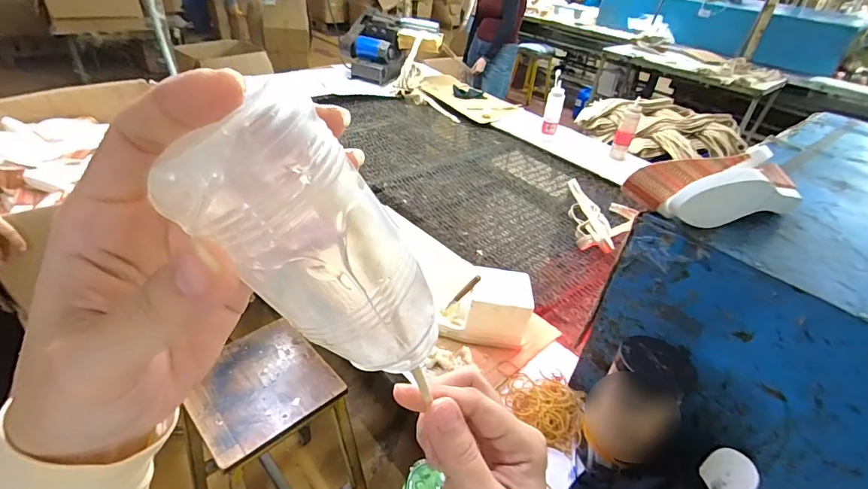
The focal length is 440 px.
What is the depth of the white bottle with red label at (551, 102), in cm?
159.7
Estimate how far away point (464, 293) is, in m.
0.80
